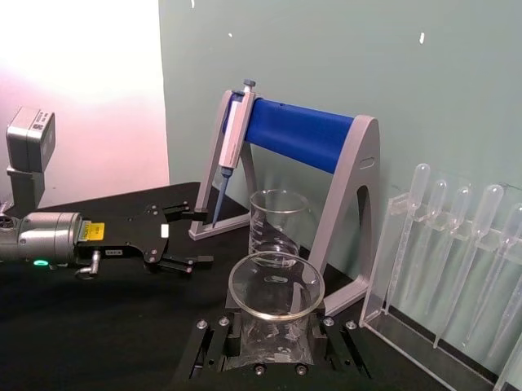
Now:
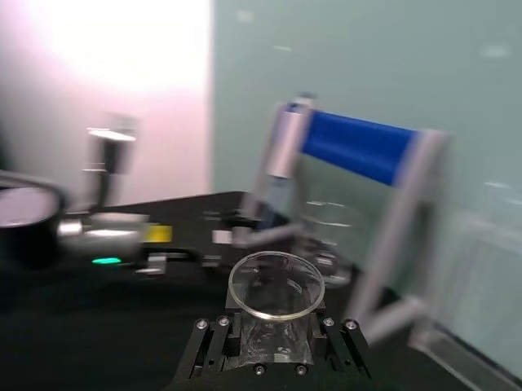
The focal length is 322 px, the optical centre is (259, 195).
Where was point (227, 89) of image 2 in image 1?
[177, 78]
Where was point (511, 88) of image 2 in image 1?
[433, 74]
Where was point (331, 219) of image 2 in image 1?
[280, 207]
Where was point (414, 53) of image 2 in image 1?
[349, 40]
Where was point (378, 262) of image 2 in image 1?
[318, 246]
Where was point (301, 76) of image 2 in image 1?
[247, 64]
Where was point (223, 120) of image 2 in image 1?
[175, 110]
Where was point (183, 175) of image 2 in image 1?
[139, 169]
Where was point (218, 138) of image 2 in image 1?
[172, 130]
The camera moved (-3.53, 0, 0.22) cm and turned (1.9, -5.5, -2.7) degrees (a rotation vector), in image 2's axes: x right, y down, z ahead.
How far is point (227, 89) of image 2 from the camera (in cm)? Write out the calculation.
In image 1: (177, 78)
Lens distortion: small
Corrected for the turn = (177, 78) rotated by (-1.9, 5.5, 2.7) degrees = (215, 89)
Disparity in x = 215 - 227 = -12 px
Pixels from centre = 215 - 259 = -44 px
Depth = (focal length × move right - pixels from centre × move ahead) / disparity = (322 × (-3.53) - (-44) × 0.22) / (-12) = (-1136.66 - (-9.68)) / (-12) = -1126.98 / (-12) = 93.9 cm
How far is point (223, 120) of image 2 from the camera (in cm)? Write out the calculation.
In image 1: (175, 110)
Lens distortion: small
Corrected for the turn = (175, 110) rotated by (-1.9, 5.5, 2.7) degrees = (212, 120)
Disparity in x = 212 - 223 = -11 px
Pixels from centre = 212 - 259 = -47 px
Depth = (focal length × move right - pixels from centre × move ahead) / disparity = (322 × (-3.53) - (-47) × 0.22) / (-11) = (-1136.66 - (-10.34)) / (-11) = -1126.32 / (-11) = 102.4 cm
